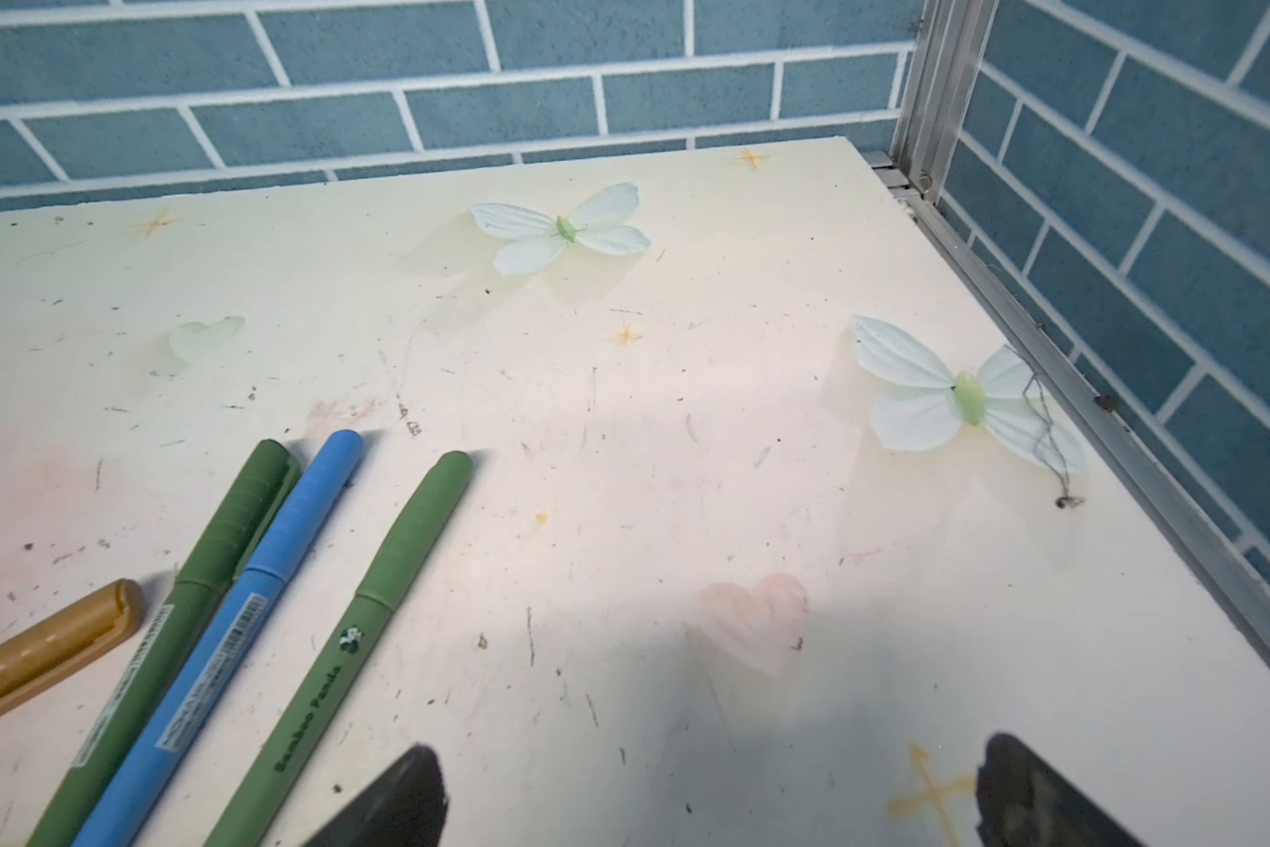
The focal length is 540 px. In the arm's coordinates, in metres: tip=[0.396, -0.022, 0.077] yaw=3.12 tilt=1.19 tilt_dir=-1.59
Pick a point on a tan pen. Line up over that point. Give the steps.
Tan pen: pixel (84, 633)
Where the gripper would land: (701, 841)
Offset right in the picture ≈ -0.192 m
Offset up in the picture ≈ 0.052 m
Picture right, in the arm's axes = (cos(yaw), sin(yaw)) = (cos(3.12), sin(3.12)) = (-1.000, 0.022)
Picture up, in the arm's axes = (-sin(yaw), cos(yaw)) = (-0.022, -1.000)
Move = offset right × picture right + offset up × picture up = -0.192 × (-1.000, 0.022) + 0.052 × (-0.022, -1.000) = (0.191, -0.056) m
Goal = tip + move = (0.396, -0.022) + (0.191, -0.056) = (0.587, -0.078) m
Distance to move = √(0.191² + (-0.056)²) = 0.199 m
Lined up to begin with (within 0.02 m)? 0.199 ≥ 0.02, so no
